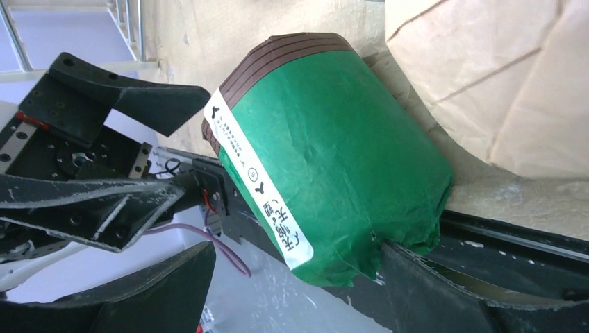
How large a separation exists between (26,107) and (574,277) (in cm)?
35.5

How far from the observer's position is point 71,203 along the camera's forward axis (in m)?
0.199

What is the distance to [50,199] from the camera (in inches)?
7.05

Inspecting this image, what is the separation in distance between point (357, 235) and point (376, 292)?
6.37 inches

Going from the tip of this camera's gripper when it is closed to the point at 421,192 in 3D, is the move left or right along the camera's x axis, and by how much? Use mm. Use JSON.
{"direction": "right", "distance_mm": 61}

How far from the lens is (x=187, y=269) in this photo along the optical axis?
0.355ft

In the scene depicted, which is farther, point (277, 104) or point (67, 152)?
point (67, 152)

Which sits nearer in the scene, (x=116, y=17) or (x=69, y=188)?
(x=69, y=188)

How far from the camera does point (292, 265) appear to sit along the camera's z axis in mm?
148

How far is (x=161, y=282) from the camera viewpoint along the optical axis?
0.088 metres

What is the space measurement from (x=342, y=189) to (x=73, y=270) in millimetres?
761

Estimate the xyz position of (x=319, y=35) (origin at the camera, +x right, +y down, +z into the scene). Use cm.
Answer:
(1.1, -7.4, 16.5)

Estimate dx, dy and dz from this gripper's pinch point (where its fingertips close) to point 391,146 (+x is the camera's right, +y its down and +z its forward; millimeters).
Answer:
(47, -47, 0)

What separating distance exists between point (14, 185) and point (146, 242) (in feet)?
2.013

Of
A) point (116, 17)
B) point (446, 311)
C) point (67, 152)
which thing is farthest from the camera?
point (116, 17)

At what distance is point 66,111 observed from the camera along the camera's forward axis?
0.230 meters

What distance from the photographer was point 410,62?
0.071m

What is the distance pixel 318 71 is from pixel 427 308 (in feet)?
0.369

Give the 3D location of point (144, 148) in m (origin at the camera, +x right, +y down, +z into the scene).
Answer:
(-0.143, -0.021, 0.277)

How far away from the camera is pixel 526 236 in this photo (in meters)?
0.166

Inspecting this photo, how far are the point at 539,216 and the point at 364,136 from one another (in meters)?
0.105

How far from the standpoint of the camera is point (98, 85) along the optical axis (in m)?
0.235

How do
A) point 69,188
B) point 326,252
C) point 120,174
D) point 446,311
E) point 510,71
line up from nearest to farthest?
point 510,71
point 446,311
point 326,252
point 69,188
point 120,174

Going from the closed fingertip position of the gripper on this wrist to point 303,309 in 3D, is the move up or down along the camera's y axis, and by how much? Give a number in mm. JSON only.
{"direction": "down", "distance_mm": 145}

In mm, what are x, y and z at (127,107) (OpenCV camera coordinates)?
(-144, -52, 250)

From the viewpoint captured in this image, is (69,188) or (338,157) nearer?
(338,157)

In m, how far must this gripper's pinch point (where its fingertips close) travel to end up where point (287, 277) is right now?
0.275
